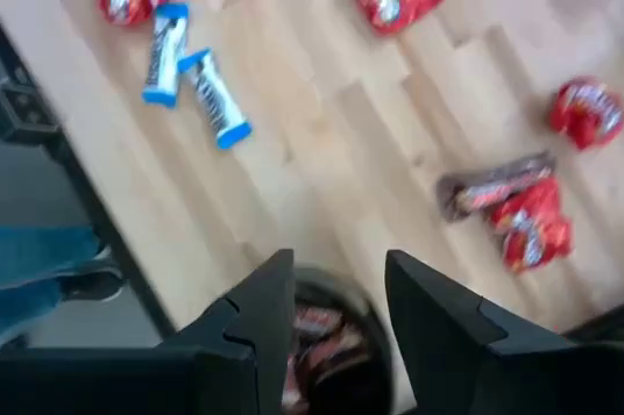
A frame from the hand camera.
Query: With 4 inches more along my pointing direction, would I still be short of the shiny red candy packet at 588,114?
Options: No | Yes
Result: Yes
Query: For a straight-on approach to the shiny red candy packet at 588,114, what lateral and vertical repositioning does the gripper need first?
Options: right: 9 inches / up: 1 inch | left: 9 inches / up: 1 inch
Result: right: 9 inches / up: 1 inch
